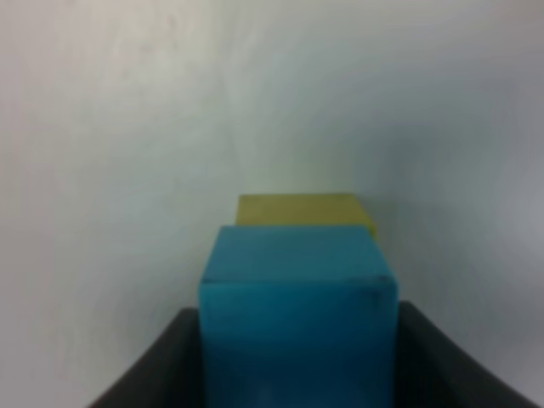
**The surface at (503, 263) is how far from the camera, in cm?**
18.5 centimeters

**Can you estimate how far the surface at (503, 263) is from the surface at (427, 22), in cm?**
8.8 centimeters

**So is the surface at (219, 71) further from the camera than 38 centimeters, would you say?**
no

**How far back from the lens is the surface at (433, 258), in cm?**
18.3 centimeters

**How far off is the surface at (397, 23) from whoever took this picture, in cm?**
16.6 centimeters

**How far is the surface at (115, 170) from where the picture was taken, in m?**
0.172 meters

